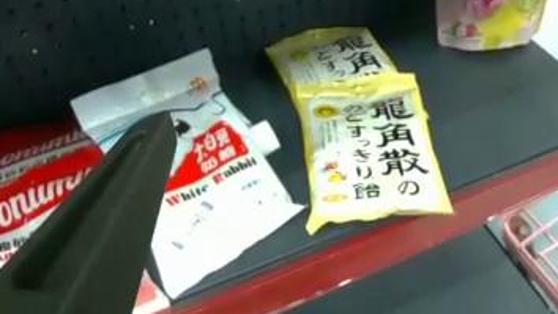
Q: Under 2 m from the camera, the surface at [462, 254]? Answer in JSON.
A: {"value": true}
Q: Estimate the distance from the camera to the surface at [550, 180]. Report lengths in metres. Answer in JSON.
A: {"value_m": 0.519}
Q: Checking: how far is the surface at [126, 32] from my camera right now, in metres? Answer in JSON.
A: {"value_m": 0.579}
